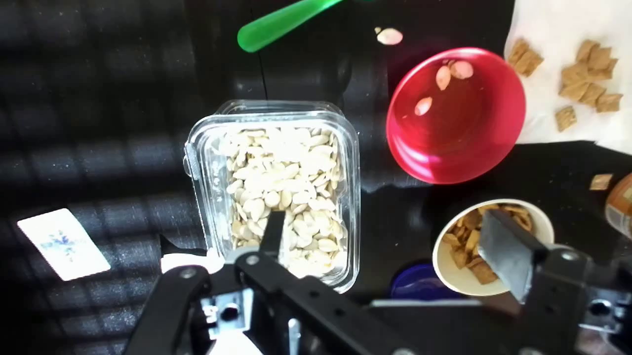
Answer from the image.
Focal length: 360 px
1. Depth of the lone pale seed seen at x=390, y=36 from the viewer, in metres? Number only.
0.324
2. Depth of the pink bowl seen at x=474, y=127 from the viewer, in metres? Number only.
0.359
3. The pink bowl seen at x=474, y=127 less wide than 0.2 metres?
yes
